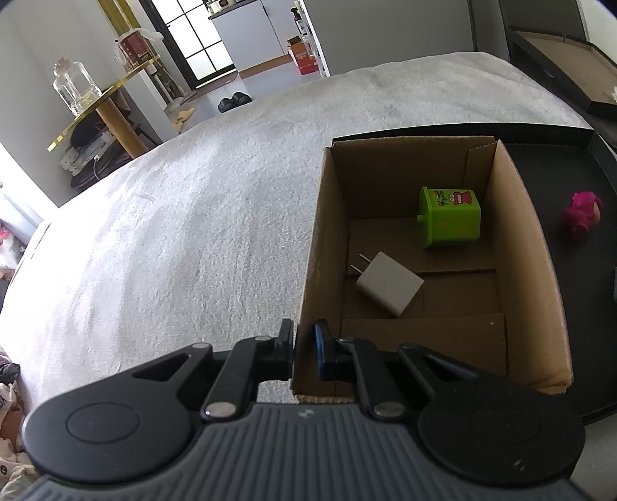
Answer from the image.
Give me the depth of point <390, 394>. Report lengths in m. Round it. 0.06 m
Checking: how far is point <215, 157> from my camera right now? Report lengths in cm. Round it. 47 cm
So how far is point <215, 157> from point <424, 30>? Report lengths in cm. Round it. 129 cm
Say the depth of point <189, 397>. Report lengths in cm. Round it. 7 cm
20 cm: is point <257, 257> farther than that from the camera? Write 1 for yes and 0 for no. 1
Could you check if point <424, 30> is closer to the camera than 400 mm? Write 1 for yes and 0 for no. 0
